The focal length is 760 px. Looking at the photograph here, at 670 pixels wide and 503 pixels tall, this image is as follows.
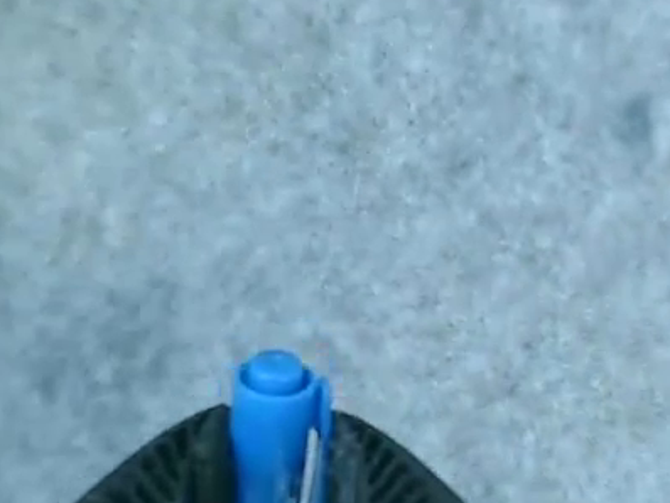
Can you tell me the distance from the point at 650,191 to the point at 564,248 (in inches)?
0.84

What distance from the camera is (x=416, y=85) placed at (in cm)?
16.4

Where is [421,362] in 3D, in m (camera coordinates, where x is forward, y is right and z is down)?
(0.182, 0.021, 0.027)

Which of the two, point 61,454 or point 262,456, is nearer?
point 262,456

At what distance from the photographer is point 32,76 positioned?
0.169 metres

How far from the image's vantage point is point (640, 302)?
6.88 inches

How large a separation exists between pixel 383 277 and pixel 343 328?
1.6cm

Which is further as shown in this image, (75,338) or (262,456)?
(75,338)

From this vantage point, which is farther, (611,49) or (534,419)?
(534,419)

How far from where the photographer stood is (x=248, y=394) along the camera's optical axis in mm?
117

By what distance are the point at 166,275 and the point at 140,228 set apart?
0.041 ft

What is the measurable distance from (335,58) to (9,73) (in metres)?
0.072

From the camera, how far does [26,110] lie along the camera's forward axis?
0.561ft

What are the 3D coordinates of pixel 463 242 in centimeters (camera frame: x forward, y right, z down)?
(17.3, 2.9, -0.2)

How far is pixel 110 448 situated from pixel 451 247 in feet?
0.333

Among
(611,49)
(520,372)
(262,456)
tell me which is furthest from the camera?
(520,372)

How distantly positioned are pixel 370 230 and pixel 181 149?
1.82 inches

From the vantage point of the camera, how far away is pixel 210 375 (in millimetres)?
187

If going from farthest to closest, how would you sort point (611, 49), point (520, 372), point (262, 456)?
point (520, 372)
point (611, 49)
point (262, 456)

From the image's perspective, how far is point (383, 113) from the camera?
0.166 meters

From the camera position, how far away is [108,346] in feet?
0.611

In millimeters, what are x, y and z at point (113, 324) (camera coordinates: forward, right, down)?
(184, -54, 18)

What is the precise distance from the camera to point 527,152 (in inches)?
6.57
